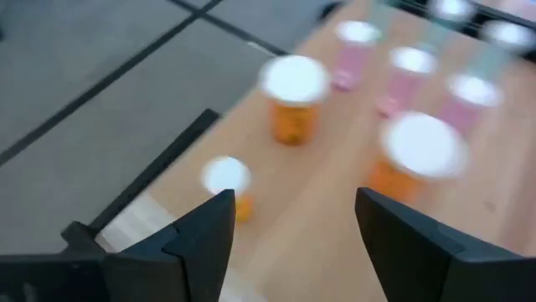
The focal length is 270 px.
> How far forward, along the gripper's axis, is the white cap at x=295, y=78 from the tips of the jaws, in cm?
10.6 centimetres
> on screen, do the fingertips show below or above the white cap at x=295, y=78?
below
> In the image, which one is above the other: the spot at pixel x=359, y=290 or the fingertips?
the fingertips
